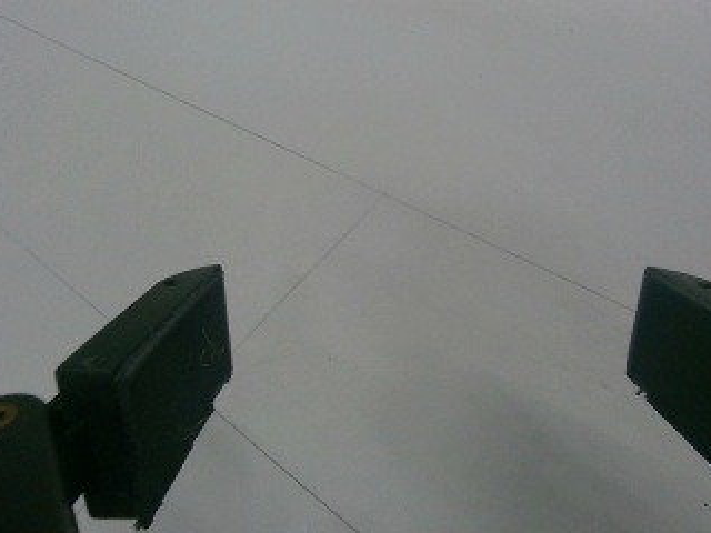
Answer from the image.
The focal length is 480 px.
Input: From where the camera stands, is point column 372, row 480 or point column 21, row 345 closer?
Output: point column 372, row 480
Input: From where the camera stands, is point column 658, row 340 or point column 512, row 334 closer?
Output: point column 658, row 340
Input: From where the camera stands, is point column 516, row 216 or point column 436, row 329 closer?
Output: point column 436, row 329
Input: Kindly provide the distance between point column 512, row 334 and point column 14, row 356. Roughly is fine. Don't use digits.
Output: fifteen centimetres
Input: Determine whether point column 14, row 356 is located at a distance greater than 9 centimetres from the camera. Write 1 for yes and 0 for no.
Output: 1
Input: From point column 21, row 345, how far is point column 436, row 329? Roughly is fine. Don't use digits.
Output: thirteen centimetres
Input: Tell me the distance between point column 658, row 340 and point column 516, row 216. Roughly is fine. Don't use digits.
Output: nine centimetres
